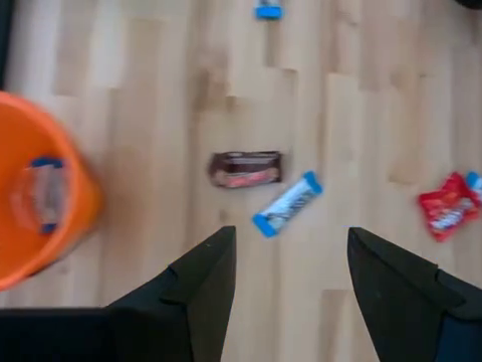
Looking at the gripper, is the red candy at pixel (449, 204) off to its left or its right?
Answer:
right
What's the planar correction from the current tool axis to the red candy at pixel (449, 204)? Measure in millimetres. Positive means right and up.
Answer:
226, -111
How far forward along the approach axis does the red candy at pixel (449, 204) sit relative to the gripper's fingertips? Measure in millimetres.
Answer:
285
